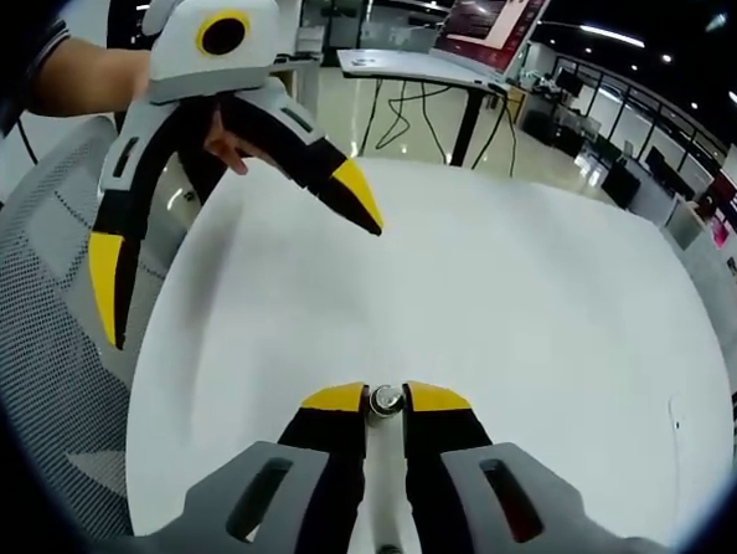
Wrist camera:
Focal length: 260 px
Operator: The spot at pixel (356,398): more than 5 cm from the lens or not?
A) Yes
B) No
Robot: A
Operator: Need the farther of the spot at pixel (256,93) and the spot at pixel (546,368) from the camera.
A) the spot at pixel (546,368)
B) the spot at pixel (256,93)
Robot: A
Operator: Of the spot at pixel (405,345) and the spot at pixel (539,99), which lies nearer to the camera?
A) the spot at pixel (539,99)
B) the spot at pixel (405,345)
Robot: B
